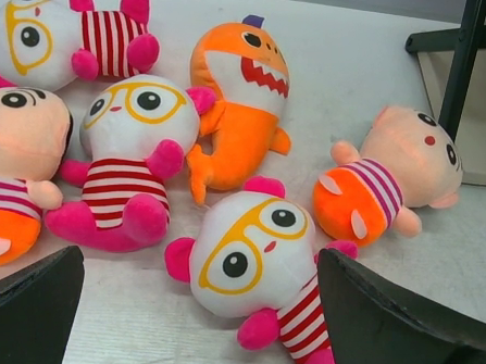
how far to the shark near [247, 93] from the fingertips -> approx. 0.329 m
